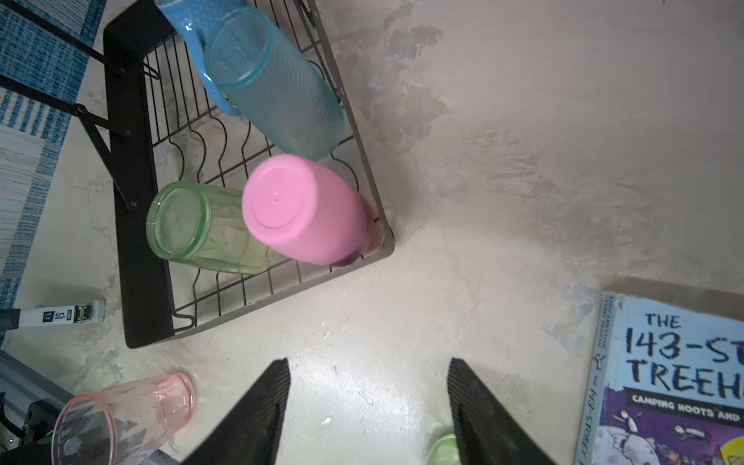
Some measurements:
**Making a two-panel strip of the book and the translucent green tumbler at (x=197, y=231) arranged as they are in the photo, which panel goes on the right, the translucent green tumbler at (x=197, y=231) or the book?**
The book

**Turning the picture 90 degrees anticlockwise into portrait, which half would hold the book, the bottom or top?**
Top

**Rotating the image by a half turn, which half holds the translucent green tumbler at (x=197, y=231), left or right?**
Right

